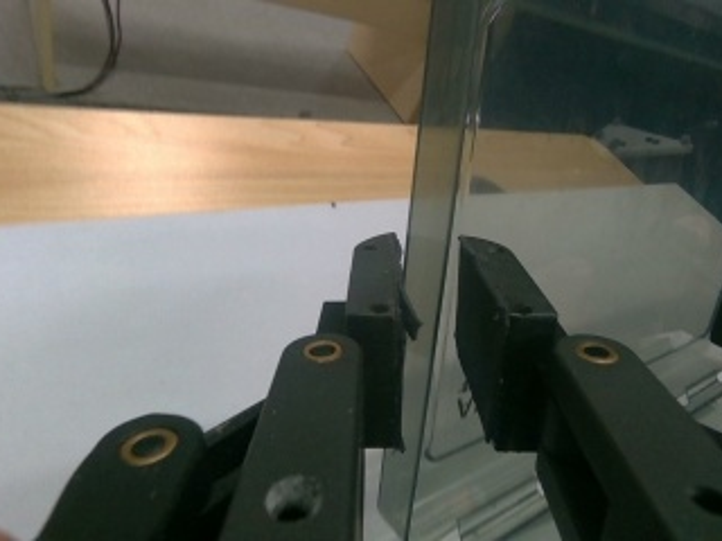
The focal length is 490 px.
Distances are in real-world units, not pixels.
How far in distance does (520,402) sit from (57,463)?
12.3 centimetres

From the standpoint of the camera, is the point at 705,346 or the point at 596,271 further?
the point at 705,346

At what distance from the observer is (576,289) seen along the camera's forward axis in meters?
0.163

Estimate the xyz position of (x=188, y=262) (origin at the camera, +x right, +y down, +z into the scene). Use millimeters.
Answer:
(-66, -3, 190)

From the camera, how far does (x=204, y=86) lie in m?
1.533

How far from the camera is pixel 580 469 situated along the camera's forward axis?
6.2 centimetres

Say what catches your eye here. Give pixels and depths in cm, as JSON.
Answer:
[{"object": "lid", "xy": [601, 145], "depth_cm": 14.7}]

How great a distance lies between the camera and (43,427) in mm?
136

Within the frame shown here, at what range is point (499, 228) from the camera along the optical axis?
0.424 ft

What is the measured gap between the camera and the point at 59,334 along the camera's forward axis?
0.154 meters

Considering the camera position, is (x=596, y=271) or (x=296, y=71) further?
(x=296, y=71)

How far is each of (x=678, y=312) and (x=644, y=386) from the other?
17.1cm

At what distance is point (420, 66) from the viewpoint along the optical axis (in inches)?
66.96

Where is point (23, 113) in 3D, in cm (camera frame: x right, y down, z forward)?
(-16.2, -7.5, 23.8)

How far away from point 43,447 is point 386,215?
0.577ft

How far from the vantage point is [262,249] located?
209 mm

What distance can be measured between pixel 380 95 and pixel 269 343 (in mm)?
1874
